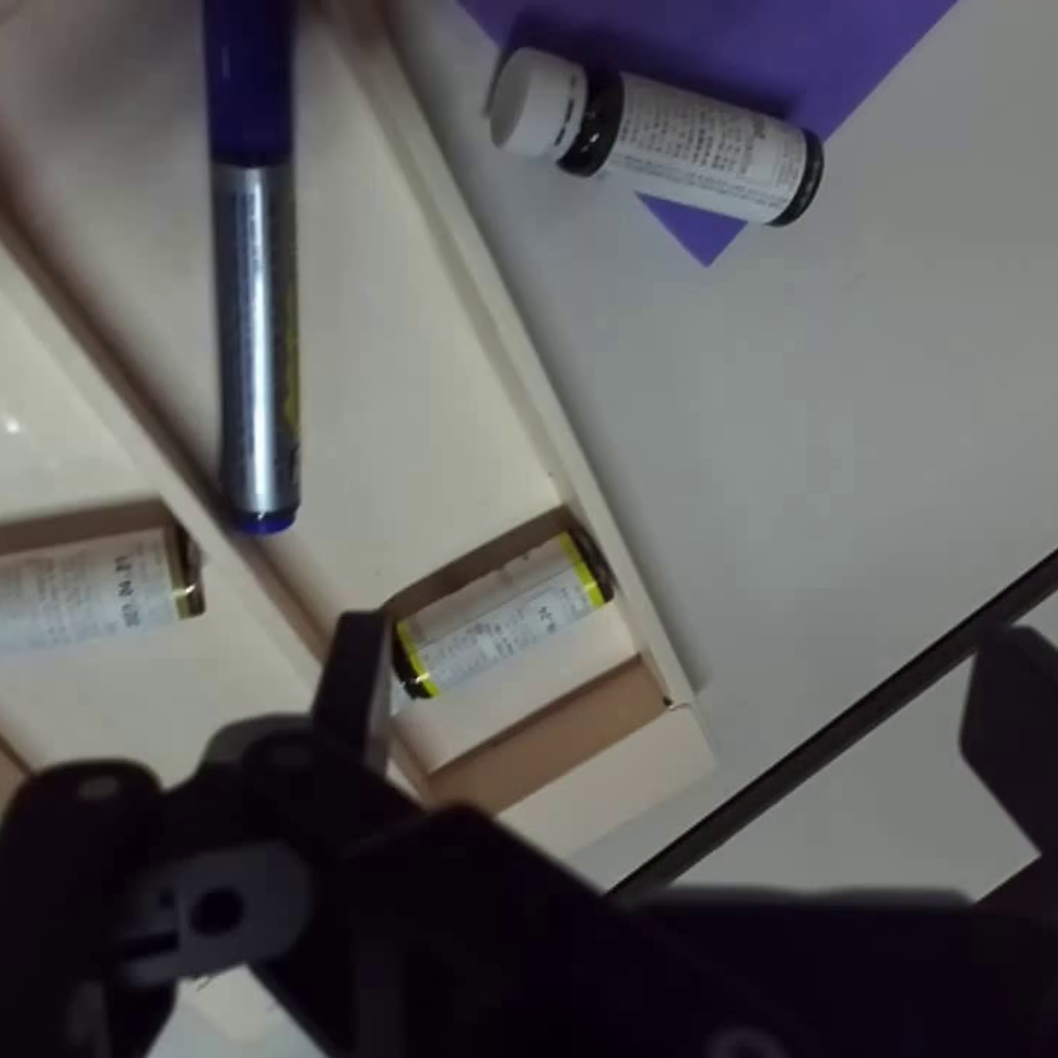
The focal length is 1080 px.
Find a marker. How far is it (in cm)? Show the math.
Location: (253, 325)
Edges: (214, 268), (296, 267)
Span in pixels = sqrt((296 - 214)^2 + (268 - 267)^2) = 82 px
Real span: about 1.8 cm
Distance = focal length * real span / span in pixels = 1080 * 1.8 / 82 = 23.7 cm
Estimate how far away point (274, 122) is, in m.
0.222
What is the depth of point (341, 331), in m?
0.264
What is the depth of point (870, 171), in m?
0.288
